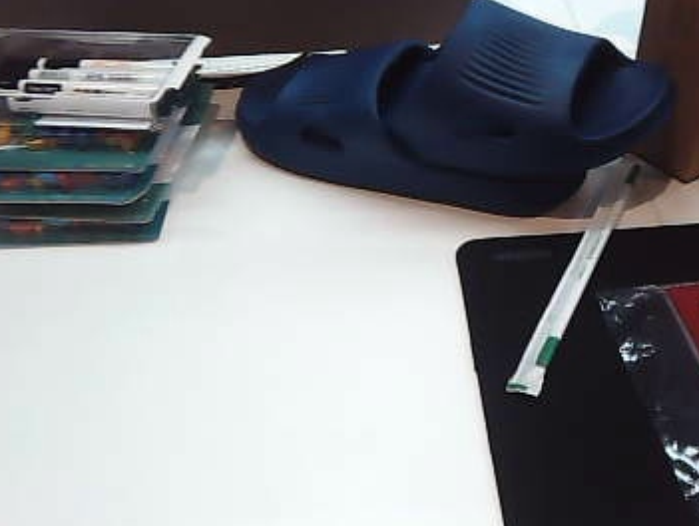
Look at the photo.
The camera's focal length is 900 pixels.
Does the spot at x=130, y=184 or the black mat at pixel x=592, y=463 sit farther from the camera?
The spot at x=130, y=184.

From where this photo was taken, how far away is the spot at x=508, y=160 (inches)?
Approx. 23.5in.

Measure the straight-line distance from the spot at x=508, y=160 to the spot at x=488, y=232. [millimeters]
Approx. 49mm.

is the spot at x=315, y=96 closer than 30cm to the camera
No.

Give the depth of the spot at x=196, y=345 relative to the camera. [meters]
Approx. 0.544m.

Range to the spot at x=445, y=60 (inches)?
Approx. 23.2in.

